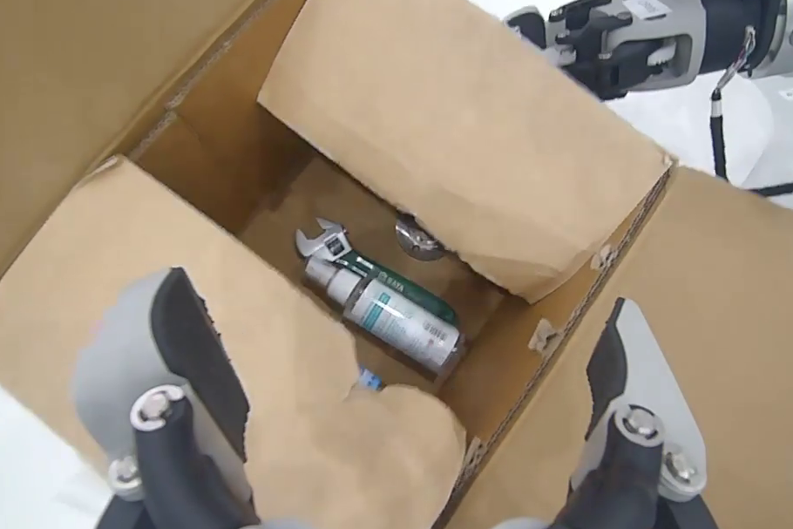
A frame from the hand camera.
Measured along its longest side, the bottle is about 13.6 cm.
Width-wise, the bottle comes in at 3.7 cm.
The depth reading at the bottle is 31.4 cm.
